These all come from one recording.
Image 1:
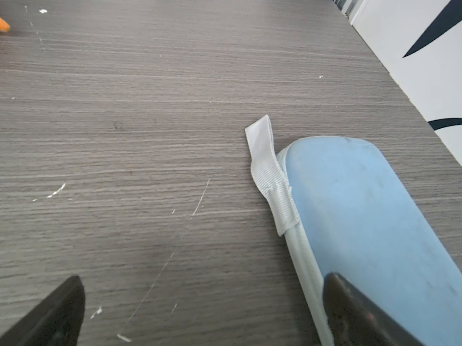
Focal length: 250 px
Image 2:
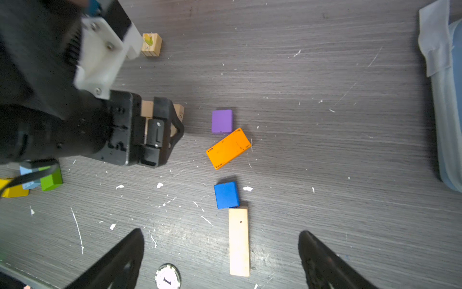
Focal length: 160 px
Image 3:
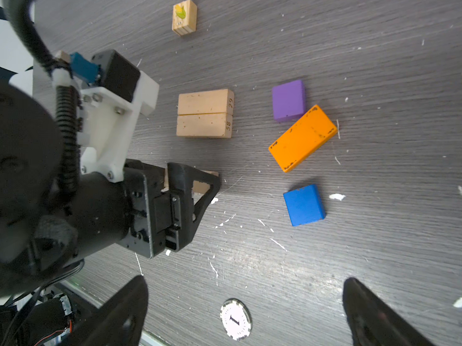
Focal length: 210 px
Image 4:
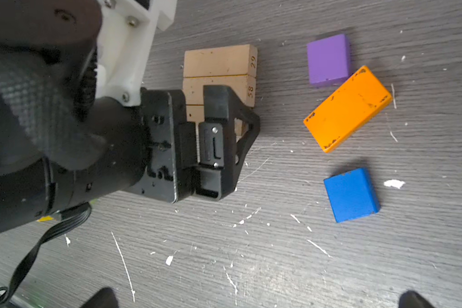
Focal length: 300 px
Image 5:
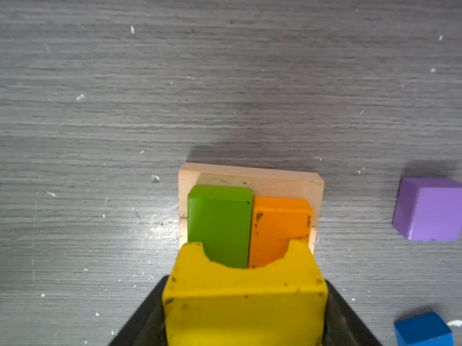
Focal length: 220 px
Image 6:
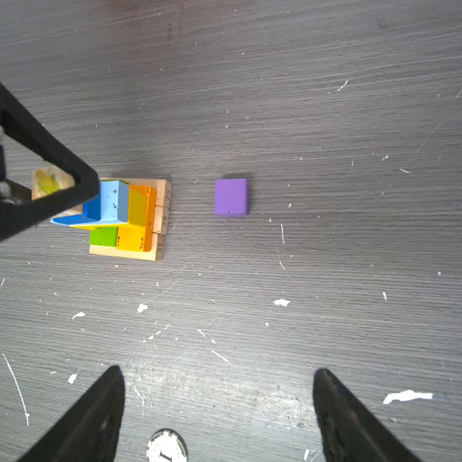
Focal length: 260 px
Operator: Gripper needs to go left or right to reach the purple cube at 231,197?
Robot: Hmm, right.
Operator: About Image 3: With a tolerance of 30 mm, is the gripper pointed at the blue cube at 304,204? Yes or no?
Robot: no
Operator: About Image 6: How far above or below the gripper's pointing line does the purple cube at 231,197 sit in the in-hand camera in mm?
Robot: 10 mm up in the tool frame.
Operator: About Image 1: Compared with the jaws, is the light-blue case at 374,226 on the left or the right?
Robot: The answer is right.
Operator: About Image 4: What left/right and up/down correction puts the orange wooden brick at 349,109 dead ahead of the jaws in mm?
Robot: Shift 67 mm right and 4 mm up.
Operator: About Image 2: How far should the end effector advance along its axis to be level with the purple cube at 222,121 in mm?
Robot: Looks like 156 mm.
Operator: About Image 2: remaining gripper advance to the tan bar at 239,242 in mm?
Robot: Approx. 70 mm.
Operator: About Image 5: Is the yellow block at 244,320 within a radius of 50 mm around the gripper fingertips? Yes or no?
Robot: yes
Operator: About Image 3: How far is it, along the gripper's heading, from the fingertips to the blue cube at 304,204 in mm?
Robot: Roughly 91 mm.
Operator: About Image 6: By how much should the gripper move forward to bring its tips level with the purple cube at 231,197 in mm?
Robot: About 161 mm, forward only.
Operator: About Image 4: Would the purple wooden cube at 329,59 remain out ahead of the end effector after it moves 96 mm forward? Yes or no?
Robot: yes
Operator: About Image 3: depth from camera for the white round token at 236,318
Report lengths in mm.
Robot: Close to 232 mm.
